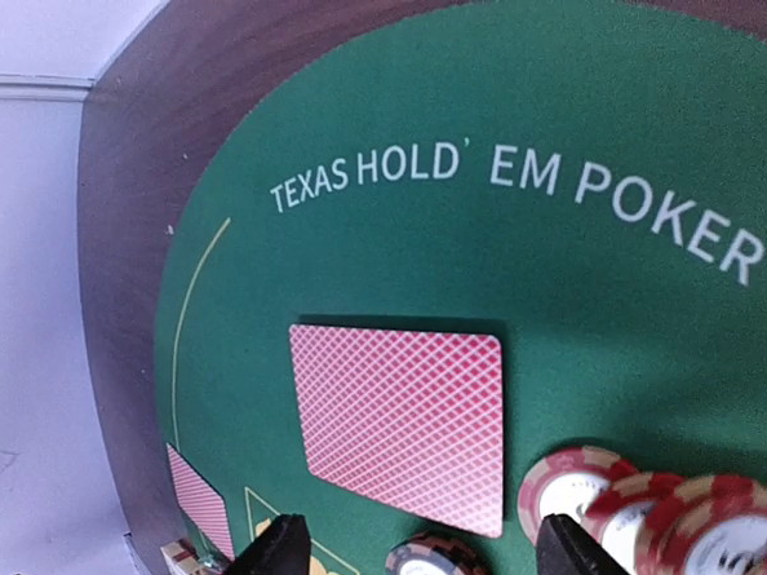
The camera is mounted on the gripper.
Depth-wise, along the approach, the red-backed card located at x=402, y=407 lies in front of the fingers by 5.0 cm.
